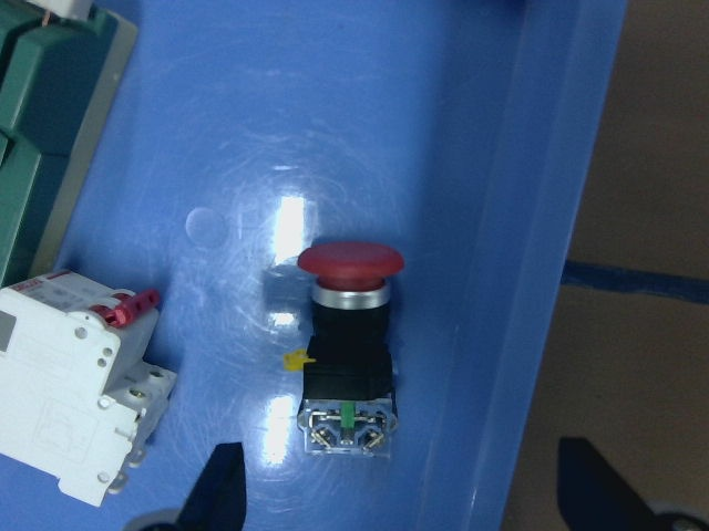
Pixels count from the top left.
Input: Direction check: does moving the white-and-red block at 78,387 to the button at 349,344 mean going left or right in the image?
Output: Right.
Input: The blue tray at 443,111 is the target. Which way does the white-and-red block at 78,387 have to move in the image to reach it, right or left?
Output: Right.
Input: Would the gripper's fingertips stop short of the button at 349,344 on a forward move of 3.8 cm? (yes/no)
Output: No.
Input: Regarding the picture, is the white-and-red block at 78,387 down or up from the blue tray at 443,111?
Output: Down.
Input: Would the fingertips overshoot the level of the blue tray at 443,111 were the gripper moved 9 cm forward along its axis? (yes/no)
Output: Yes.
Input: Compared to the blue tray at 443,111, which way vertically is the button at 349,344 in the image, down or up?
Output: Down.
